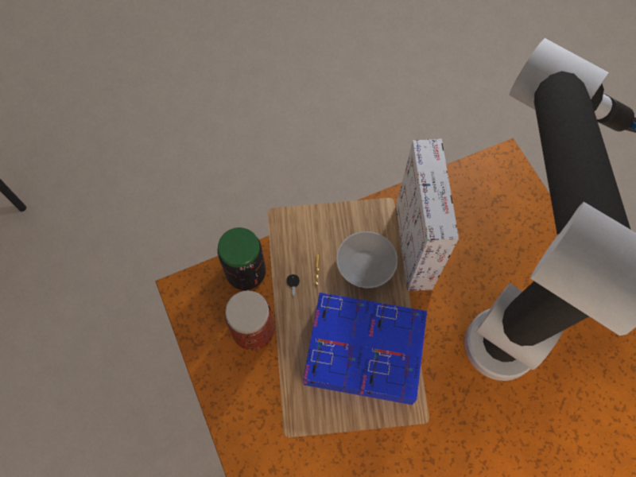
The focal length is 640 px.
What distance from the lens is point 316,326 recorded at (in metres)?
1.240

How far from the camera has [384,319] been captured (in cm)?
124.5

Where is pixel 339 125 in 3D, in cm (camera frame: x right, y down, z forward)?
(8.0, -41.7, 235.9)

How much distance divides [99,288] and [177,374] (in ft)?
1.297

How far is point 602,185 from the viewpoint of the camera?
2.608 feet

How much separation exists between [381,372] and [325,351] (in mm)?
112

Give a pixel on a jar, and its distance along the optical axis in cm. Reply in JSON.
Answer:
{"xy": [242, 258], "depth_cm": 120.8}

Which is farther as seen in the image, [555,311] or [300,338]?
[300,338]

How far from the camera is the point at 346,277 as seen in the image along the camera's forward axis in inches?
51.87

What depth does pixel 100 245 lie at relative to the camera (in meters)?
2.168

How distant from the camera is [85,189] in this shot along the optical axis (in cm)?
225.2

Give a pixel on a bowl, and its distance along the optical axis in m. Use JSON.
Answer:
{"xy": [366, 259], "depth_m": 1.355}

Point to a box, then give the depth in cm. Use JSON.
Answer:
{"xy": [366, 348], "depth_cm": 122.2}

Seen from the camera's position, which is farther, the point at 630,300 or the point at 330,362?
the point at 330,362

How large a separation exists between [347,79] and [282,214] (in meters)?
1.193

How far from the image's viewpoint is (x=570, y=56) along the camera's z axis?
40.86 inches

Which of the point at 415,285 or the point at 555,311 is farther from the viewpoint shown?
the point at 415,285

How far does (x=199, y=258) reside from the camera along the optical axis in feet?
7.051

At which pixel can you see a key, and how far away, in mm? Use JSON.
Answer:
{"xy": [292, 282], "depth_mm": 1336}

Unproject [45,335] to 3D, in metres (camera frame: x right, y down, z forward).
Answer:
(-0.869, 0.308, 2.045)

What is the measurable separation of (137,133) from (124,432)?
105.6 cm
